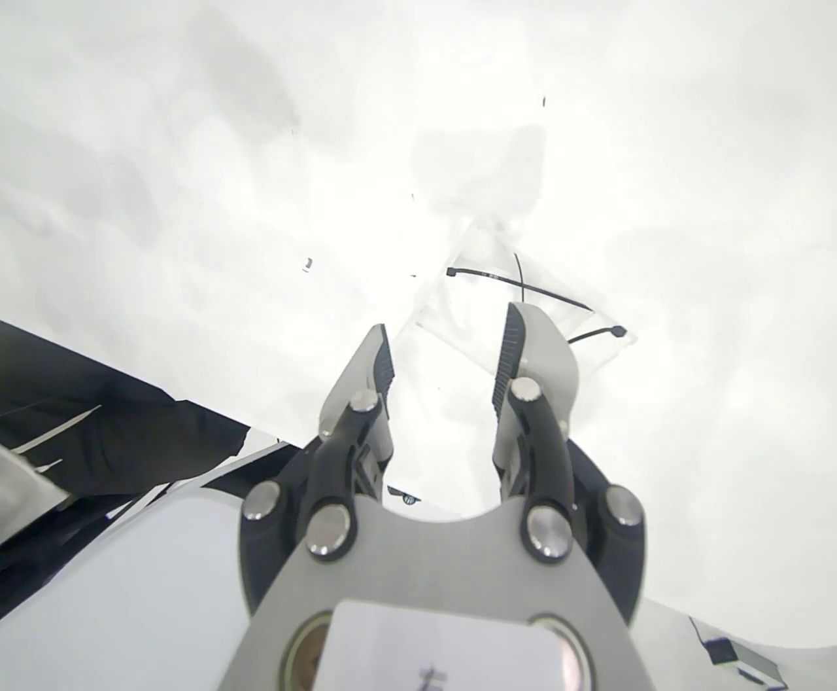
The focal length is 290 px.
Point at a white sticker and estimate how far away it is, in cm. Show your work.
Position in the image: (376, 646)
Edges: (325, 645), (559, 645)
Apparent span = 559 − 325 = 234 px
True span ≈ 3.7 cm
Depth = focal length × true span ÷ apparent span = 290 × 3.7 ÷ 234 = 4.6 cm
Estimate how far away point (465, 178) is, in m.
0.157
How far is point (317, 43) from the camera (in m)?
0.145
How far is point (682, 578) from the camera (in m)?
0.253
